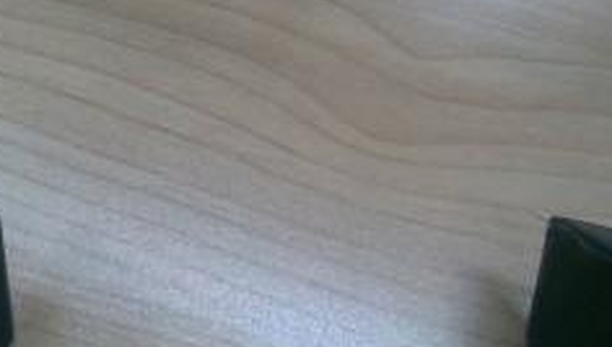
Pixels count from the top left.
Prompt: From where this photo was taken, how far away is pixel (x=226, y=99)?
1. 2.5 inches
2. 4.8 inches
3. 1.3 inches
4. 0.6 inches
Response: 2

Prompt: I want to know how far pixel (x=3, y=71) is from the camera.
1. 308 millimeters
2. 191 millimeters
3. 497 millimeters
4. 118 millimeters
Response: 4

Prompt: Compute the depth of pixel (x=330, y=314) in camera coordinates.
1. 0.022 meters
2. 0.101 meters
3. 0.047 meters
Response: 2

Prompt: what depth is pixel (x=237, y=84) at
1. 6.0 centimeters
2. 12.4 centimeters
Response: 2

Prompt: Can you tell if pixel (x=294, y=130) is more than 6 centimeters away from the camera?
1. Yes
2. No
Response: 1

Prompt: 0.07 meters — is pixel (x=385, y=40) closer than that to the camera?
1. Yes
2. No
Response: 2

